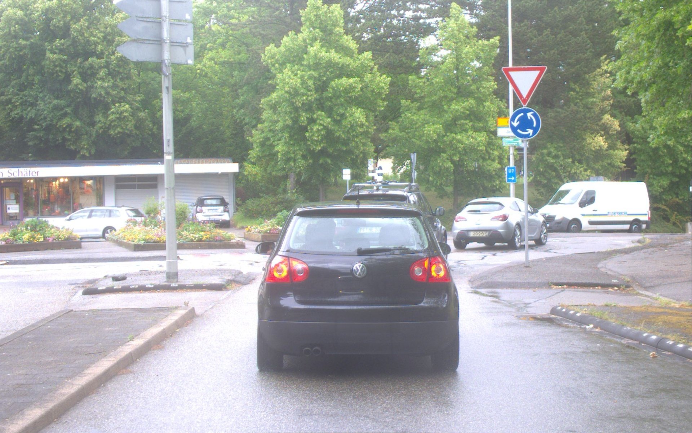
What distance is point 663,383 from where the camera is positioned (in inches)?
403

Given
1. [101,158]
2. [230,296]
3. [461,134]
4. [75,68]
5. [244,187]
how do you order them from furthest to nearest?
[75,68], [101,158], [244,187], [461,134], [230,296]

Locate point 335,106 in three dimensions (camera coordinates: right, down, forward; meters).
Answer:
(-0.38, -4.86, 57.42)

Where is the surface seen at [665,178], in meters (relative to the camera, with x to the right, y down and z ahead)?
(18.08, -1.87, 69.29)

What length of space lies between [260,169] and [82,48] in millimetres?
15951

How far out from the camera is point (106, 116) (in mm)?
78814

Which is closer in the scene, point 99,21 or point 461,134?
point 461,134

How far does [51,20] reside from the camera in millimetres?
77740

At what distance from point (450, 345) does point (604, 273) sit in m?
12.3

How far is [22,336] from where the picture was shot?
12681 mm

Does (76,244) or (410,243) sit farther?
(76,244)

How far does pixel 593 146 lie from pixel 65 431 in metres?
59.6

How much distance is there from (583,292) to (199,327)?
285 inches

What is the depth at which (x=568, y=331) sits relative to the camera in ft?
45.7

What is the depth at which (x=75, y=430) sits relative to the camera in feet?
25.9

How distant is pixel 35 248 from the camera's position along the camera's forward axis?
35900 millimetres

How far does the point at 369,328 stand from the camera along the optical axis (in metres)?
9.76

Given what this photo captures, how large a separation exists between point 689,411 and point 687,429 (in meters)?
0.74

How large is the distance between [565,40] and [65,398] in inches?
2346

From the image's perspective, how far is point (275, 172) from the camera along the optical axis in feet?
225

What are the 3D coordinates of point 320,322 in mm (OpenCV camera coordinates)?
(-187, 870, 9805)

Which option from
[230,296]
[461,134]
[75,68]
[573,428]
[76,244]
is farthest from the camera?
[75,68]

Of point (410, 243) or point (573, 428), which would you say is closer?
point (573, 428)
